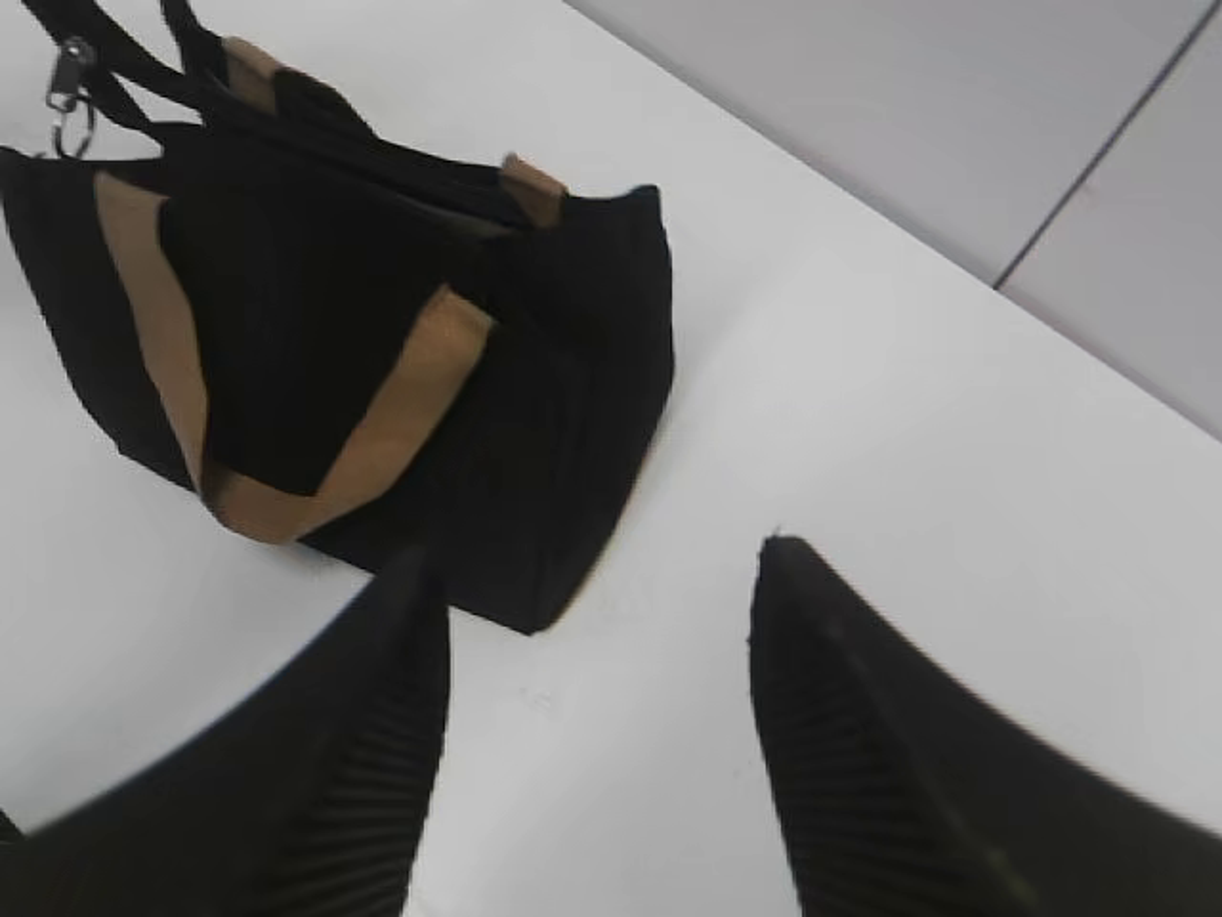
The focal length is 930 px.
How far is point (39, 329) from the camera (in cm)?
51.7
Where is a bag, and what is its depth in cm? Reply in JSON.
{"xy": [379, 344], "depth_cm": 34.4}
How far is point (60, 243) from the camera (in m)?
0.344
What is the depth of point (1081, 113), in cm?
48.6
